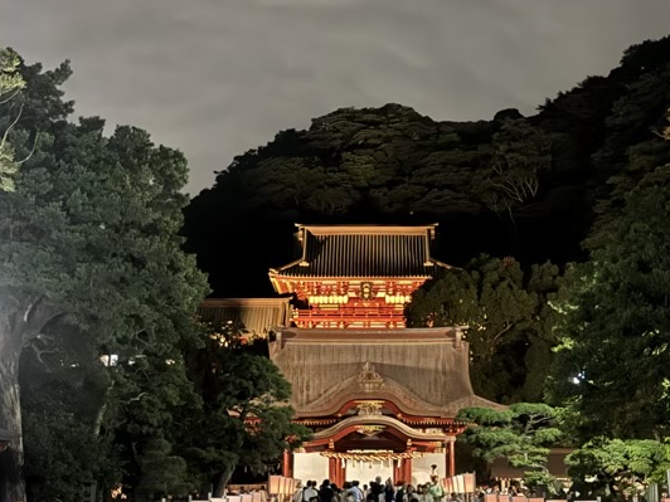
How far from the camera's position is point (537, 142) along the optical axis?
64.2m

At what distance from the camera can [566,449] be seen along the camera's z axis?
40520mm

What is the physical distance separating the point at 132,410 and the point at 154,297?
12.4ft

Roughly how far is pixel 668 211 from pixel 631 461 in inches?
243

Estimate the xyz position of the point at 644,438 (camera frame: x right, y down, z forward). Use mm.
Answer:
(7471, 4535, 26604)

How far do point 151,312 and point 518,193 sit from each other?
4380cm

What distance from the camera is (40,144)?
21461 millimetres

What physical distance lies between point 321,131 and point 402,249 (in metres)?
20.7

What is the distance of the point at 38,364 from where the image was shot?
24.5 meters

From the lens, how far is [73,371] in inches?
937

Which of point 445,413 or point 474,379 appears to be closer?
point 445,413

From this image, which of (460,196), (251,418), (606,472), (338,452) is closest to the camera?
(606,472)

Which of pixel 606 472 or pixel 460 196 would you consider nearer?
pixel 606 472

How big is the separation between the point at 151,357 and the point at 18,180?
767 cm

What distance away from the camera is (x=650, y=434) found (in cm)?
2612

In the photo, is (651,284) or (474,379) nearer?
(651,284)

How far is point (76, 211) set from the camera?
21.9m

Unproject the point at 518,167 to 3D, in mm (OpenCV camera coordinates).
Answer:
(10627, -4822, 64125)

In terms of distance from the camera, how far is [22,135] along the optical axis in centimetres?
2098

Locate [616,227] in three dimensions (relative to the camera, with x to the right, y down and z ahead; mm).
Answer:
(7349, -625, 28791)

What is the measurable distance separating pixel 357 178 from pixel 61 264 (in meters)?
46.6

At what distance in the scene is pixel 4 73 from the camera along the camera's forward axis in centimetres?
1769

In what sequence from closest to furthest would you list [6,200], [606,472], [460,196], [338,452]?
[6,200]
[606,472]
[338,452]
[460,196]
